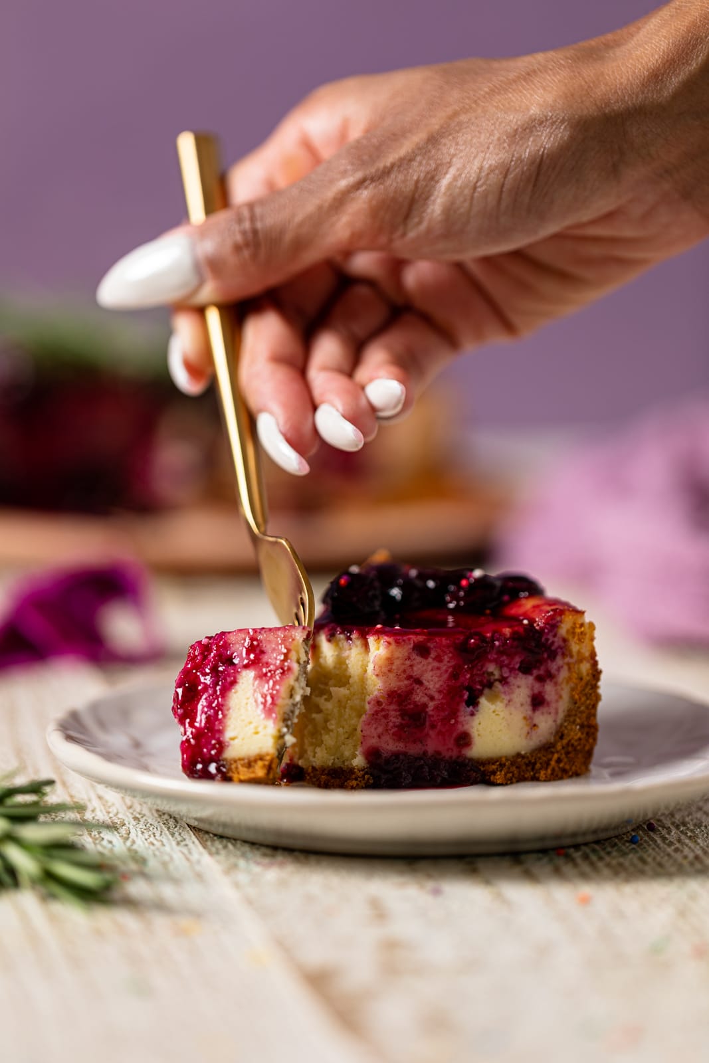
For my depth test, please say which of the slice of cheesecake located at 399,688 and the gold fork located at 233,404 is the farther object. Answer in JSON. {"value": "gold fork"}
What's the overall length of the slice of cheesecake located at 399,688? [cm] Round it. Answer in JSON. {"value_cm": 10}
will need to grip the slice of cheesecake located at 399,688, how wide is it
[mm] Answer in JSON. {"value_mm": 53}
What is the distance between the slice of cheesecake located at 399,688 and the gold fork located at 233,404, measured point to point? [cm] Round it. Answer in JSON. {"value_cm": 12}
